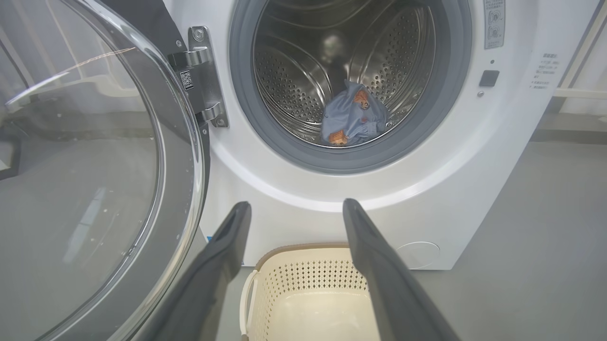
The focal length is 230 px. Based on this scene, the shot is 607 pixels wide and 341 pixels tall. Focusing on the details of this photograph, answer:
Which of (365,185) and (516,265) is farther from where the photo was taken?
(516,265)

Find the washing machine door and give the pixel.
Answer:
(95, 166)

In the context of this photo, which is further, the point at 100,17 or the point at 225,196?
the point at 225,196

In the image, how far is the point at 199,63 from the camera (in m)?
0.320

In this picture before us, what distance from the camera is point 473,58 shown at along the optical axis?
0.319m

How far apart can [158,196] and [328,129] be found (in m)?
0.350

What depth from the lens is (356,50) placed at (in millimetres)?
637

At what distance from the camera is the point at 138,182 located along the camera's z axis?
0.274 meters

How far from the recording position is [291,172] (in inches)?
17.35

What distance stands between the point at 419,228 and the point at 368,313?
214 millimetres

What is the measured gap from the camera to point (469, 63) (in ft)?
1.064

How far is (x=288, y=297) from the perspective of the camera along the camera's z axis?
0.535 m

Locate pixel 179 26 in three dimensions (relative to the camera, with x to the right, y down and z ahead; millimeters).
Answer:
(-168, -189, 314)

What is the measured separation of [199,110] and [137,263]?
20.3 centimetres

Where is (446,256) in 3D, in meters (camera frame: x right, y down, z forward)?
(0.325, 0.210, 0.519)

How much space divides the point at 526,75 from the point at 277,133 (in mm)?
372

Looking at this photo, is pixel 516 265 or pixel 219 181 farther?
pixel 516 265

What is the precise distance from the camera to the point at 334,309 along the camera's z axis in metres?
0.514
